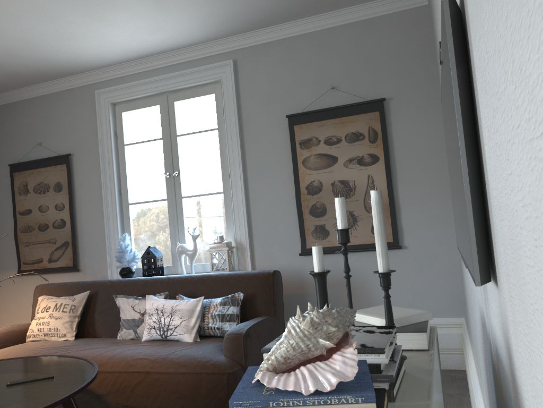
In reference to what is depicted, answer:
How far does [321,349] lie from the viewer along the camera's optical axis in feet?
2.70

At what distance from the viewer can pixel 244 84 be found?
3.98 metres

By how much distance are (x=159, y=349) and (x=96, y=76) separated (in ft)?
9.15

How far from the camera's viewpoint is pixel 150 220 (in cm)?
431

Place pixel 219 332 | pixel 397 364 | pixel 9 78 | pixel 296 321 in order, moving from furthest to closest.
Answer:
pixel 9 78, pixel 219 332, pixel 397 364, pixel 296 321

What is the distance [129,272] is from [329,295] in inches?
69.8

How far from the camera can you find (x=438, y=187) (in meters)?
3.43

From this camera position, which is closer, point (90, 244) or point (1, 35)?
point (1, 35)

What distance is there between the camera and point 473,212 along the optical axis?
0.91 meters

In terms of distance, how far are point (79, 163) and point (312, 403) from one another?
4.31 m

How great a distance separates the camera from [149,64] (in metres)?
4.26

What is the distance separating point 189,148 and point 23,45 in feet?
5.00

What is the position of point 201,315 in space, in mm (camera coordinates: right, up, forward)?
(-464, -760, 3130)

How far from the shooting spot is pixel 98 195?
4.46 m

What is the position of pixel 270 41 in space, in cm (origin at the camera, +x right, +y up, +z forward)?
(-1, 132, 389)

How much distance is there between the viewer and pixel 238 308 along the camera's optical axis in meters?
3.14

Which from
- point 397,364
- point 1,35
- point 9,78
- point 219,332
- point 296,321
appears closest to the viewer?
point 296,321

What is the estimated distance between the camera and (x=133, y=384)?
2694 millimetres

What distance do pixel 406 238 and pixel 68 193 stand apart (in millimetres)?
3158

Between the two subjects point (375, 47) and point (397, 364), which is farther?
point (375, 47)

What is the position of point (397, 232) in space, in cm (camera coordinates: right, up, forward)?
(95, -24, 352)

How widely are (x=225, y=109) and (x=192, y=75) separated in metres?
0.45

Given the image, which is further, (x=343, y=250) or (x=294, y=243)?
(x=294, y=243)
